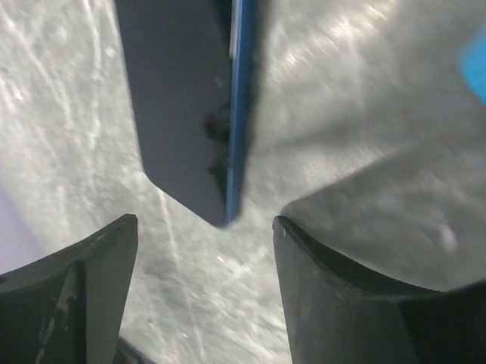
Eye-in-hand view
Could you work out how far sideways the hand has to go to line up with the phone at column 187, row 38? 6 millimeters to the left
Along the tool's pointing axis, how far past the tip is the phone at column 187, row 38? 41 millimeters
